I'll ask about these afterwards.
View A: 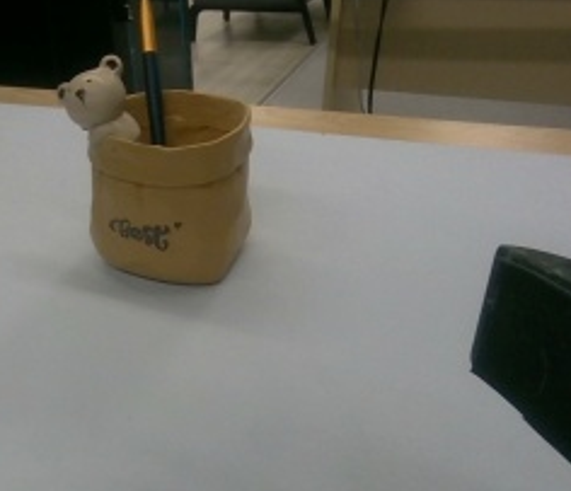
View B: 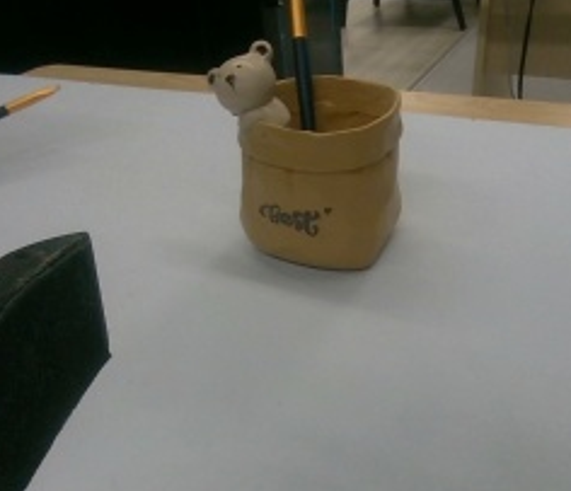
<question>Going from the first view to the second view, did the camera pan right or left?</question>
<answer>Left.</answer>
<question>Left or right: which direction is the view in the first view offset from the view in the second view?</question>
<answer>Right.</answer>
